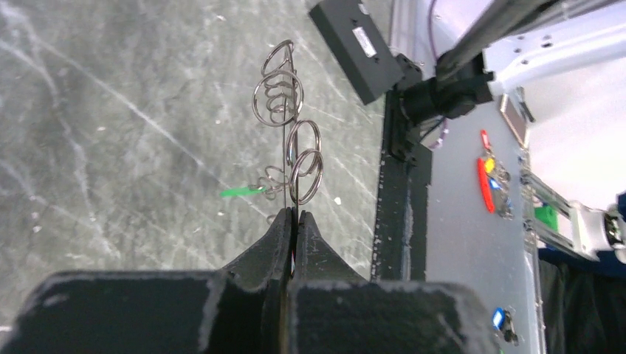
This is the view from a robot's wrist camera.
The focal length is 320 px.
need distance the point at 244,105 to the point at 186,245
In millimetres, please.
167 millimetres
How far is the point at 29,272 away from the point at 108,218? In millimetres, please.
62 millimetres
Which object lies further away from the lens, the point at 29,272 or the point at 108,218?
The point at 108,218
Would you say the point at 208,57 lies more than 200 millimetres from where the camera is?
Yes
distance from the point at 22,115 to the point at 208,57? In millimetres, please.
175 millimetres
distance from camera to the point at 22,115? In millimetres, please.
247 millimetres
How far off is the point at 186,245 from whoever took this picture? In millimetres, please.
301 millimetres
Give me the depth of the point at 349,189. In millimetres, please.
441 millimetres
